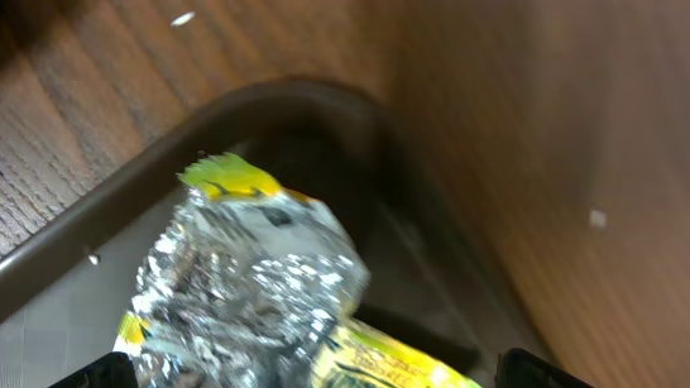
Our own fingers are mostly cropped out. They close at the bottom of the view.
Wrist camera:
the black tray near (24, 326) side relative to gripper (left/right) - Left.
